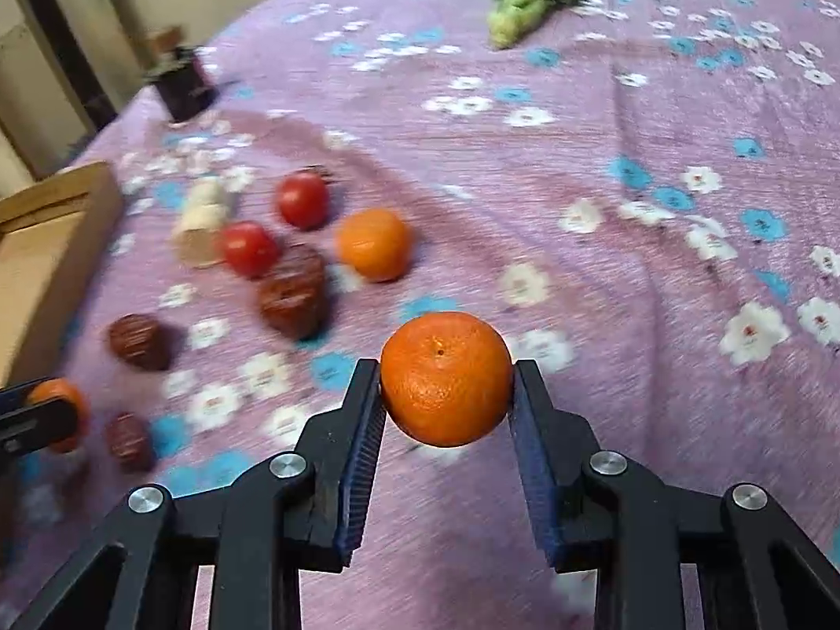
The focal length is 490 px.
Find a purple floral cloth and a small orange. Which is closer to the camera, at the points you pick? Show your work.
Purple floral cloth: at (764, 241), depth ≈ 18.6 cm
Small orange: at (445, 368), depth ≈ 10.7 cm
Comparison: 10.7 < 18.6
Closer to the camera: small orange
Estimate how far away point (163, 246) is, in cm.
27.7
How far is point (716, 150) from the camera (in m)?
0.232
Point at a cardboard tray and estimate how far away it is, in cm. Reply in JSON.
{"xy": [39, 223], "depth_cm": 33.6}
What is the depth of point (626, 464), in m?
0.075
